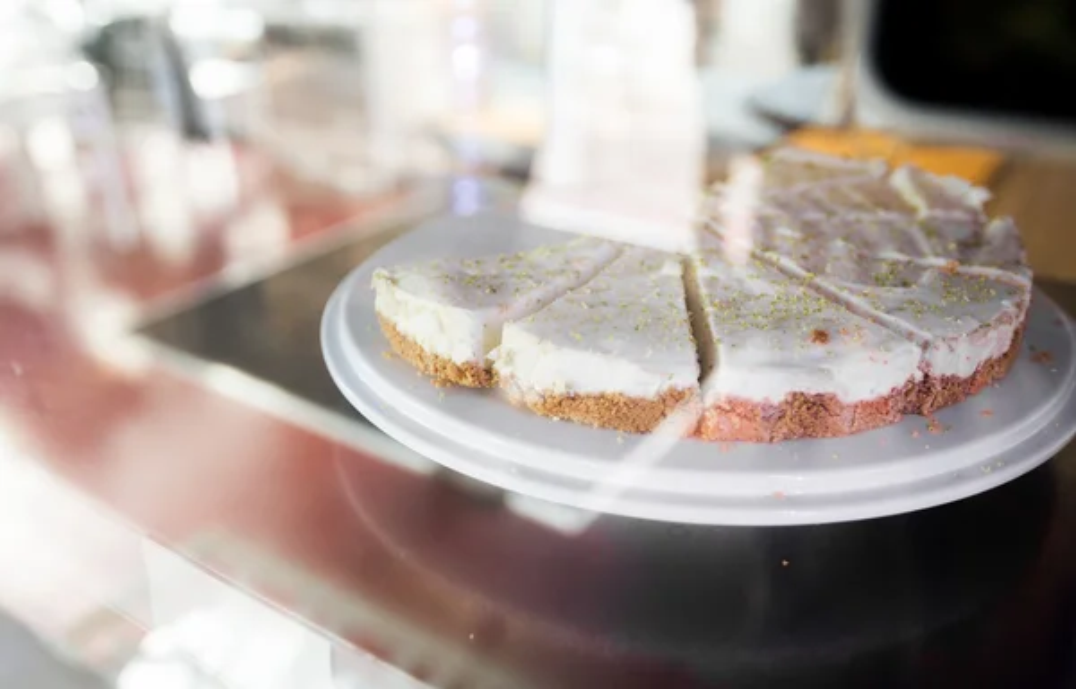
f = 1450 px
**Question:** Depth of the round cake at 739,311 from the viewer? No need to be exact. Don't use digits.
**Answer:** fifty-five centimetres

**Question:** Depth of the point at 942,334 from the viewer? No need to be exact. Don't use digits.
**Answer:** fifty-three centimetres

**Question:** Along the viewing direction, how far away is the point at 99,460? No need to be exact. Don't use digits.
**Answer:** fifty-one centimetres

